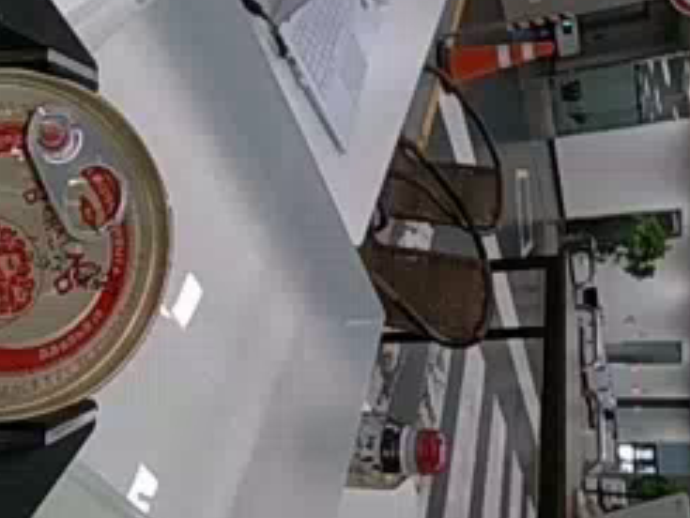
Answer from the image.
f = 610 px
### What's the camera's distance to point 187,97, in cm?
42.6 centimeters.

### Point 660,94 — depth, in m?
7.573 meters.

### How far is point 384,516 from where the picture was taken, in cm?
73.7 centimeters.

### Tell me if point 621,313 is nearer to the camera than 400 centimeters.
No.

